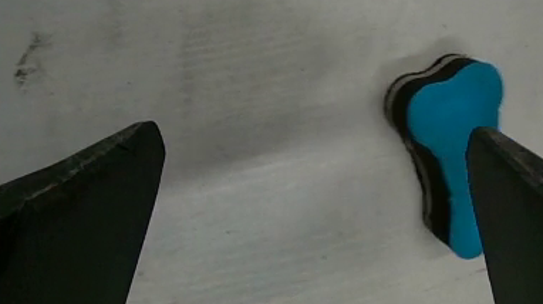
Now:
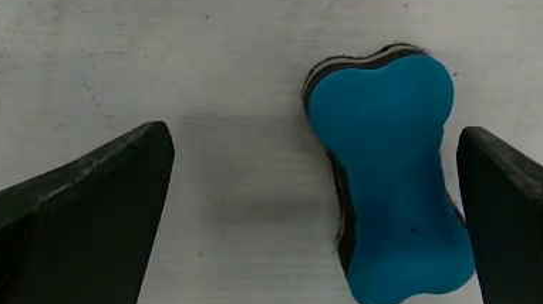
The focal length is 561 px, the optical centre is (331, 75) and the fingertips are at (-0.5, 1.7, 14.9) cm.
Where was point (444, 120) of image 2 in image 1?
[498, 105]
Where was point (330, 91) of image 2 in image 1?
[421, 103]
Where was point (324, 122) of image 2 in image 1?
[420, 127]
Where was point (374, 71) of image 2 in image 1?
[449, 81]
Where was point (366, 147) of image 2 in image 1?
[451, 139]
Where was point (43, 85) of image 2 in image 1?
[184, 156]
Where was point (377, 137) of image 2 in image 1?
[458, 130]
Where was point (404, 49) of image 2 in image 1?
[455, 58]
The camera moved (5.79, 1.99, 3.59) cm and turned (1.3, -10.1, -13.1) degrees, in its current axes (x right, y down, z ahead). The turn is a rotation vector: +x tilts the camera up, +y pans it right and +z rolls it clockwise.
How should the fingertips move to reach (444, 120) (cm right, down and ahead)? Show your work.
Match in image 1: (498, 105)
Lens distortion: small
Without the rotation = (498, 105) rotated by (-1.3, 10.1, 13.1) degrees = (599, 172)
Parallax in x = 599 - 444 = 155 px
Pixels from centre = 599 - 331 = 268 px
Depth = (focal length * move right - pixels from centre * move ahead) / parallax = (561 * 5.79 - 268 * 3.59) / 155 = (3248.19 - 962.12) / 155 = 2286.07 / 155 = 14.7 cm
Right of the camera = (x - centre x) * depth / focal length = (444 - 331) * 14.7 / 561 = 3.0 cm
Down from the camera = (y - centre y) * depth / focal length = (120 - 75) * 14.7 / 561 = 1.2 cm
Offset = (right, down, depth) - fingertips = (3.0, 1.2, 14.7) - (-0.5, 1.7, 14.9) = (3.5, -0.5, -0.2) cm
Would closing now pinch that exact spot? maybe
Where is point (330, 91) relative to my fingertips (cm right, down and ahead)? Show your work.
Match in image 1: (421, 103)
Lens distortion: small
Without the rotation = (421, 103) rotated by (-1.3, 10.1, 13.1) degrees = (515, 149)
Parallax in x = 515 - 330 = 185 px
Pixels from centre = 515 - 331 = 184 px
Depth = (focal length * move right - pixels from centre * move ahead) / parallax = (561 * 5.79 - 184 * 3.59) / 185 = (3248.19 - 660.56) / 185 = 2587.63 / 185 = 14.0 cm
Right of the camera = (x - centre x) * depth / focal length = (330 - 331) * 14.0 / 561 = 0.0 cm
Down from the camera = (y - centre y) * depth / focal length = (91 - 75) * 14.0 / 561 = 0.4 cm
Offset = (right, down, depth) - fingertips = (0.0, 0.4, 14.0) - (-0.5, 1.7, 14.9) = (0.5, -1.3, -0.9) cm
Would closing now pinch that exact spot? maybe
